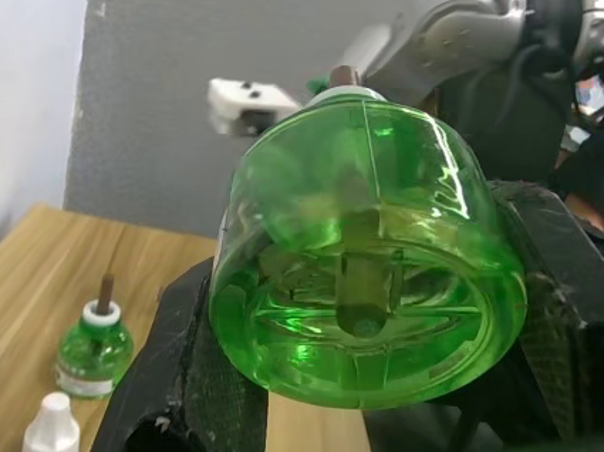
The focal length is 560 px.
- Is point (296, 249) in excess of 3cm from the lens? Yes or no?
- Yes.
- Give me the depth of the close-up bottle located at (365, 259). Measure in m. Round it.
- Approximately 0.07m.
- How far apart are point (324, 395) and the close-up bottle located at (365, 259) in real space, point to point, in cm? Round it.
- Approximately 3cm.
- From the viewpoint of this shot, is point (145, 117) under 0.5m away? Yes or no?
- No.
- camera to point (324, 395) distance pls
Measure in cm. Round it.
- Approximately 8cm.
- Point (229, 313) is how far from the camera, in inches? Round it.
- Approximately 3in.
